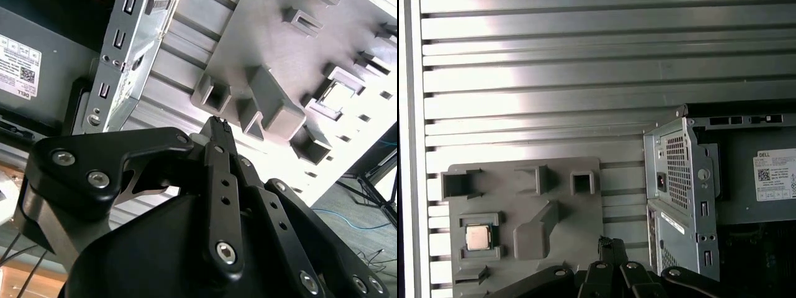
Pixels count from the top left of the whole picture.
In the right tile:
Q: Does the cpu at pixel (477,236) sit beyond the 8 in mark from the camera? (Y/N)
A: Y
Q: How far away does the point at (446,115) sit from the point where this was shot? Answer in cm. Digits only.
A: 35.9
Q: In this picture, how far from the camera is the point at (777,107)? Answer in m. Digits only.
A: 0.198
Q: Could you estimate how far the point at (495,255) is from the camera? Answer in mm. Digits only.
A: 336
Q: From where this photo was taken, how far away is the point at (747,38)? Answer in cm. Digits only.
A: 37.3
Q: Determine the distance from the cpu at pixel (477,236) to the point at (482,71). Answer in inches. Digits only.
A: 9.3
